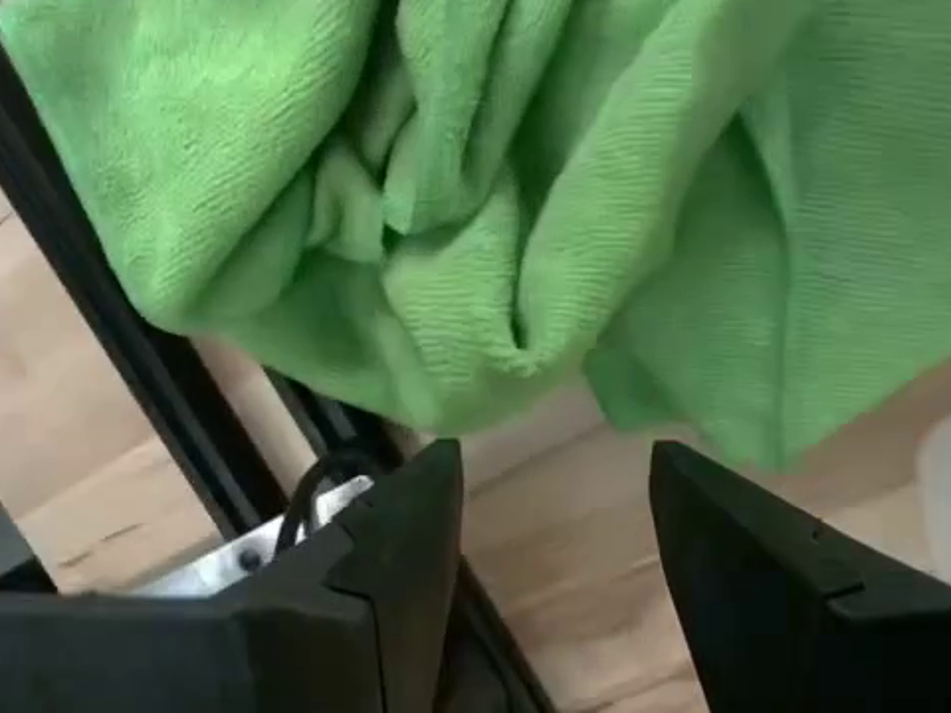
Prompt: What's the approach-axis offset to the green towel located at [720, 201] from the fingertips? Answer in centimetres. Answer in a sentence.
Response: Ignoring sideways offset, the green towel located at [720, 201] is ahead of the fingertips along the tool axis by 8.5 cm.

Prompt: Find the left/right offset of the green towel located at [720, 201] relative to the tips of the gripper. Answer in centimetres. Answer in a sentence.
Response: The side-to-side move that centers the gripper on the green towel located at [720, 201] is 4.9 cm to the right.

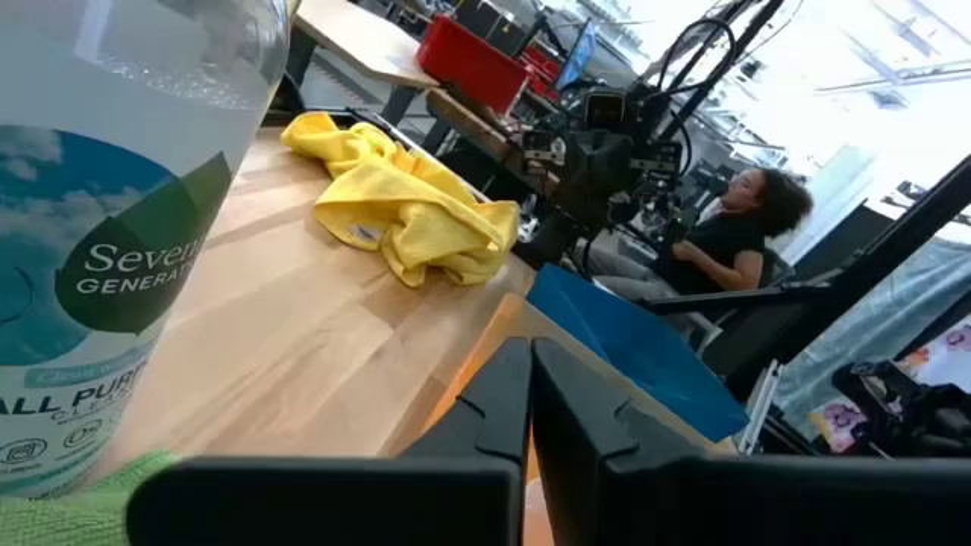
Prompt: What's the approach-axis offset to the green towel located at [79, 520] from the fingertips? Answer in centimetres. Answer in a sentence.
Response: Ignoring sideways offset, the green towel located at [79, 520] is ahead of the fingertips along the tool axis by 3.2 cm.

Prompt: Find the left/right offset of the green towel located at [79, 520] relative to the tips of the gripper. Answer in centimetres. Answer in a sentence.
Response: The side-to-side move that centers the gripper on the green towel located at [79, 520] is 15.1 cm to the left.

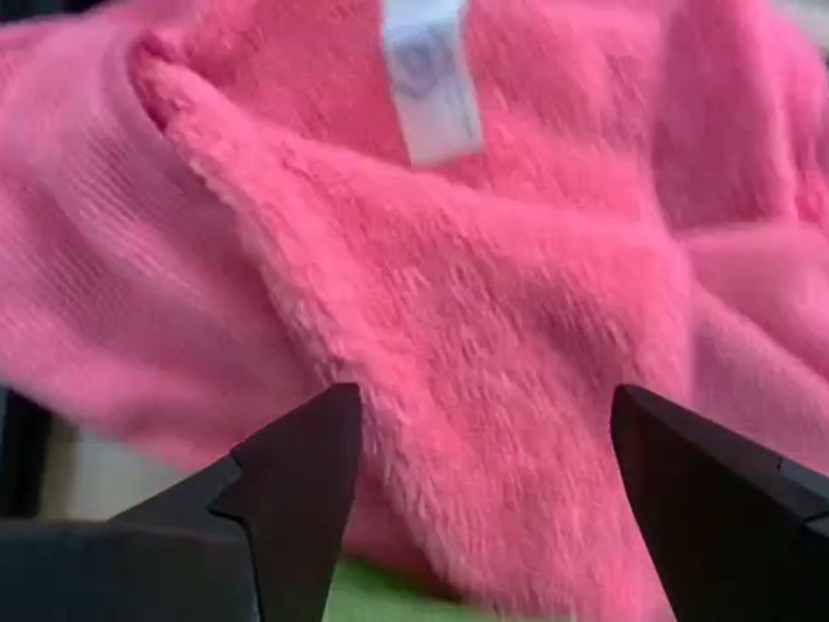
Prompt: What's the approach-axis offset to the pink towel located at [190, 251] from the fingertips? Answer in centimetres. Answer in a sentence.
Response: Ignoring sideways offset, the pink towel located at [190, 251] is ahead of the fingertips along the tool axis by 1.8 cm.

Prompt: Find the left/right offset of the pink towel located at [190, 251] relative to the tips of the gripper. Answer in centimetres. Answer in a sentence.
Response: The side-to-side move that centers the gripper on the pink towel located at [190, 251] is 6.3 cm to the left.

